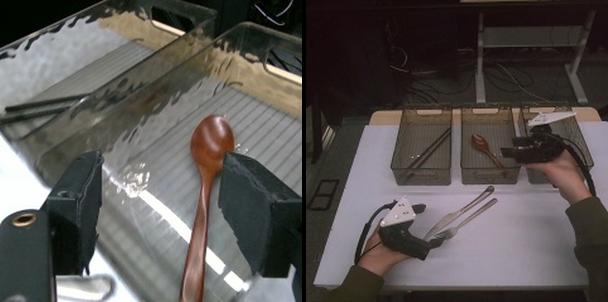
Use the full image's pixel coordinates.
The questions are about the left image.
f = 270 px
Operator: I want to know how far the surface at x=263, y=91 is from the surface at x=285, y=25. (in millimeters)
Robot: Around 1372 mm, point to point.
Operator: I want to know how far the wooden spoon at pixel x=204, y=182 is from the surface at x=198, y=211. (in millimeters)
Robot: Around 28 mm, point to point.
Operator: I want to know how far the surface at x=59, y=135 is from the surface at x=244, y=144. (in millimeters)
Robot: Around 183 mm, point to point.
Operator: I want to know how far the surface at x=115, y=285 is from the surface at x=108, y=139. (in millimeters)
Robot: Around 123 mm, point to point.
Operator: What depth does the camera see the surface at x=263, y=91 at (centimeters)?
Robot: The depth is 32.3 cm.
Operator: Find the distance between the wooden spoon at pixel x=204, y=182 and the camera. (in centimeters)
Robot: It's roughly 24.7 cm from the lens.
